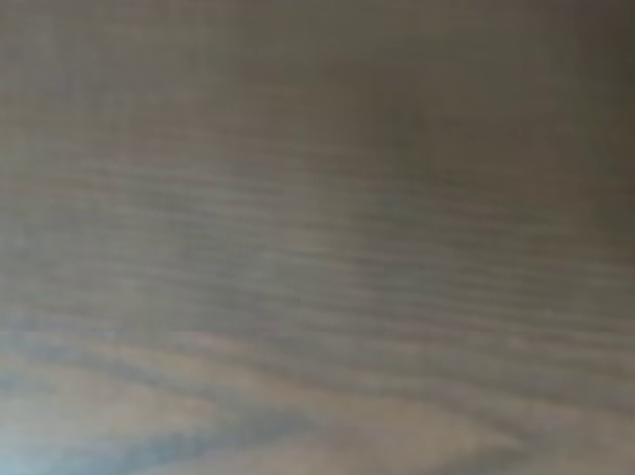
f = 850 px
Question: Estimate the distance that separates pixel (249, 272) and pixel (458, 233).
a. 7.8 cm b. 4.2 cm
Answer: a.

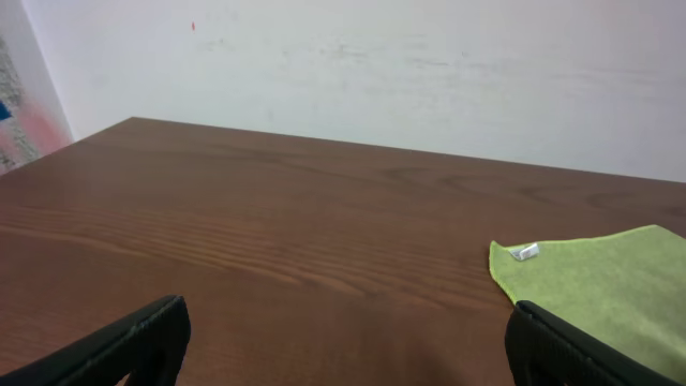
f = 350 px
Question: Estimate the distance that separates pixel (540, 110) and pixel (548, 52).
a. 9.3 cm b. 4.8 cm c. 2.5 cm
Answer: a.

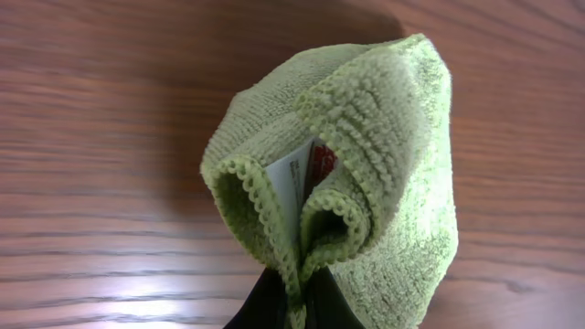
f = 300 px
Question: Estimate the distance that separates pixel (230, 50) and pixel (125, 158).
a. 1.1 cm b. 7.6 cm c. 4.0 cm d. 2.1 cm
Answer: b.

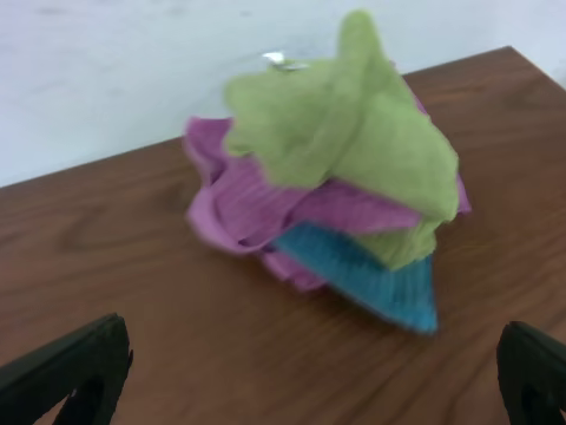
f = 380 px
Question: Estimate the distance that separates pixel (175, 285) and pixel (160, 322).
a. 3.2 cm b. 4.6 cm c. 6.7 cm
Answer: a.

